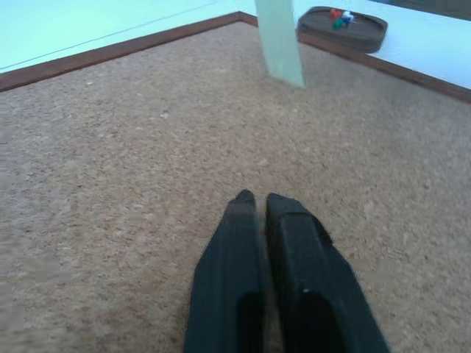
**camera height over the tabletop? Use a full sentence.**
The lens's height over the tabletop is 9.0 cm.

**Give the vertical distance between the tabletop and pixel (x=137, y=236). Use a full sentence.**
Relative to the tabletop, the height of pixel (x=137, y=236) is 0.0 cm.

